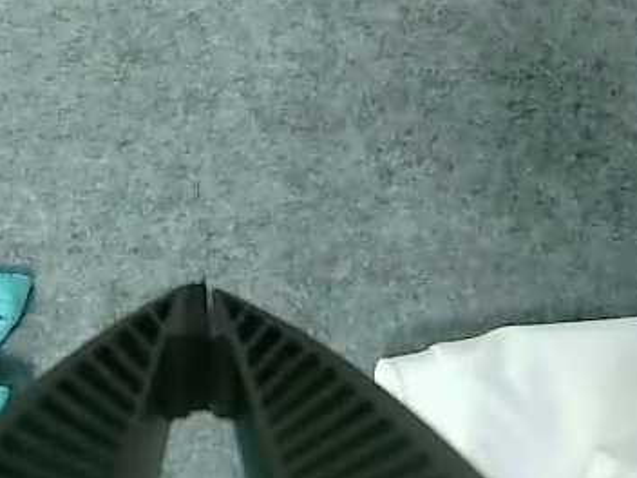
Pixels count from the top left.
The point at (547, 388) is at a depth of 28.5 cm.
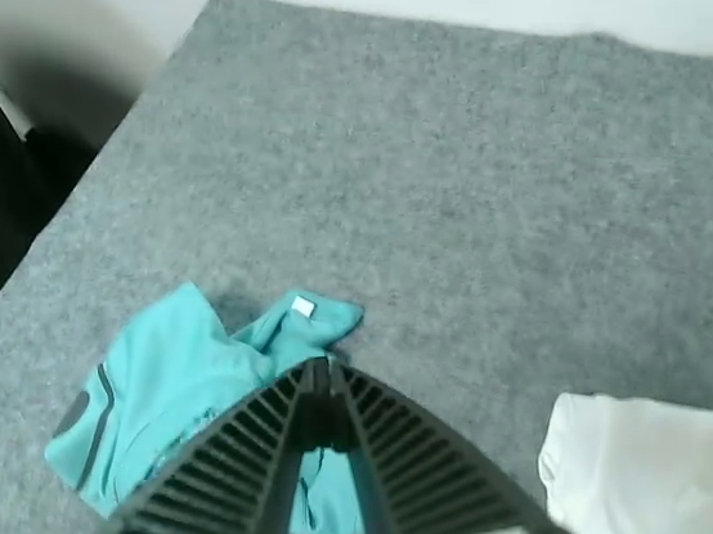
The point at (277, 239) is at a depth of 43.4 cm.
